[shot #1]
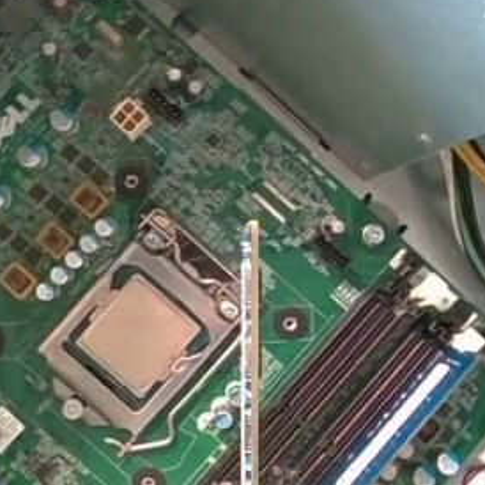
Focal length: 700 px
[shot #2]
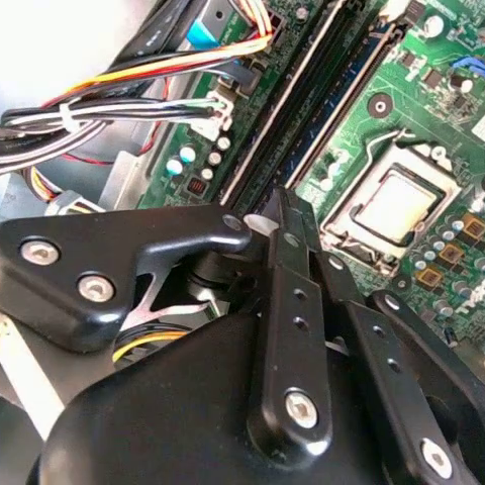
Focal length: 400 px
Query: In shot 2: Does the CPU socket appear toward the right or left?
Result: right
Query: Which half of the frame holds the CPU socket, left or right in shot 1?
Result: left
